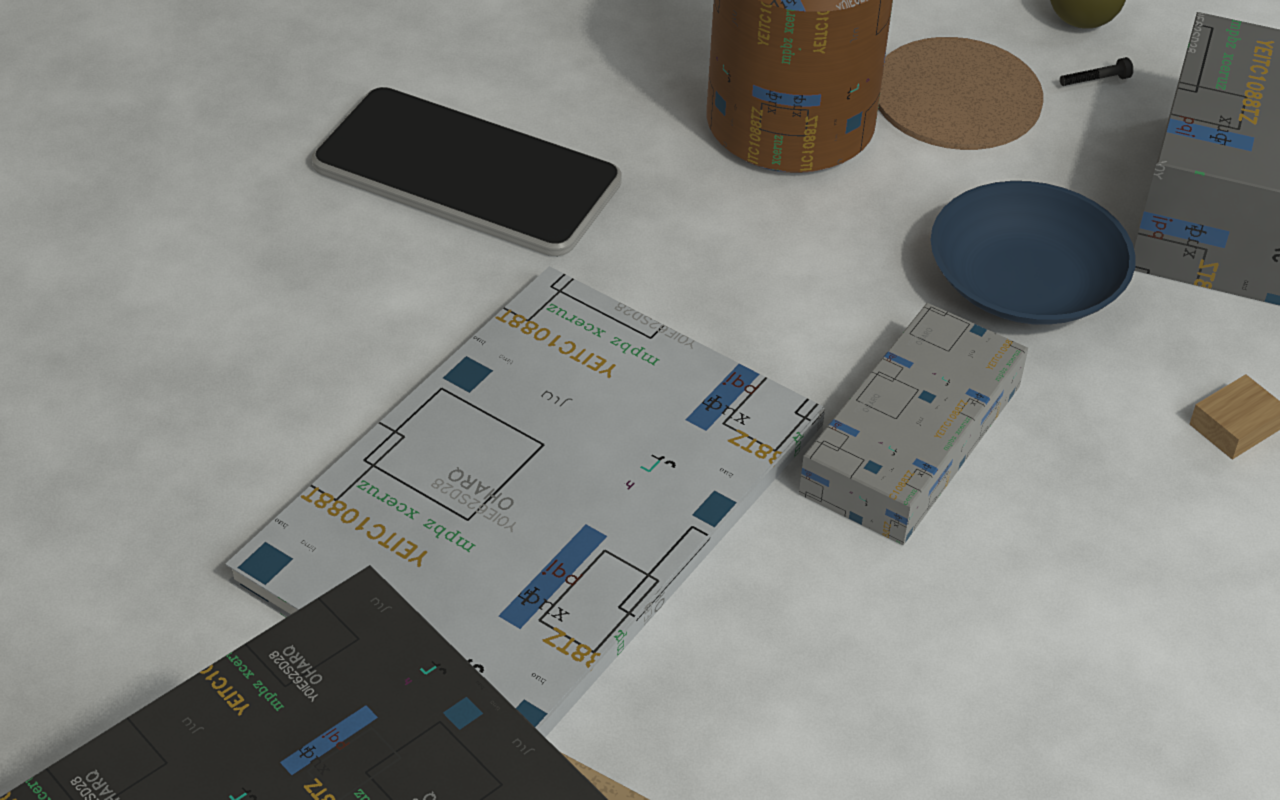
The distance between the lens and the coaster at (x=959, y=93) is 1160 millimeters.
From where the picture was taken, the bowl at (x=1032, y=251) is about 1076 millimeters away.
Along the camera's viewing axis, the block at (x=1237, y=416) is 990 millimeters out.
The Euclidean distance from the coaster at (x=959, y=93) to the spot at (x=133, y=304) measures 445 millimeters.
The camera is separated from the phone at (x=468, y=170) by 1100 millimeters.
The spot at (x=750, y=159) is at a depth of 1112 millimeters.
